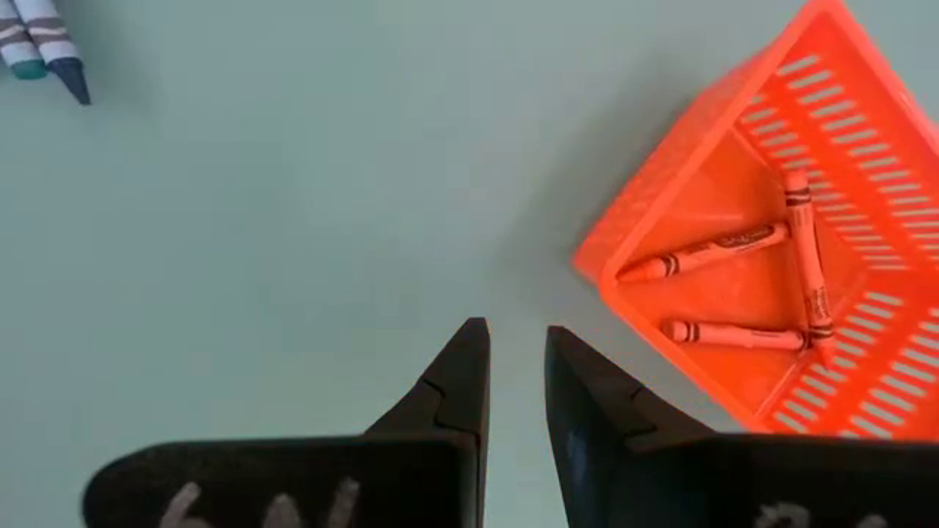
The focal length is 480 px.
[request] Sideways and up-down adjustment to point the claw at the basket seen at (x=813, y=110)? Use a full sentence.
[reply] Lining the jaws up with the basket seen at (x=813, y=110) requires a translation of 11.1 cm right and 4.8 cm up.
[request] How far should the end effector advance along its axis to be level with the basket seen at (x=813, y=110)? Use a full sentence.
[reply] The forward offset of the basket seen at (x=813, y=110) from the gripper's fingertips along the gripper's axis is 8.1 cm.
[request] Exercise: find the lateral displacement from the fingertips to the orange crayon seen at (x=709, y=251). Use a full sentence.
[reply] With respect to the gripper tips, the lateral displacement of the orange crayon seen at (x=709, y=251) is 8.6 cm right.
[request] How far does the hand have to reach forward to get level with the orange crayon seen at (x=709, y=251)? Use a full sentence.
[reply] In the pointing direction, the distance still to close between the jaws and the orange crayon seen at (x=709, y=251) is 8.8 cm.
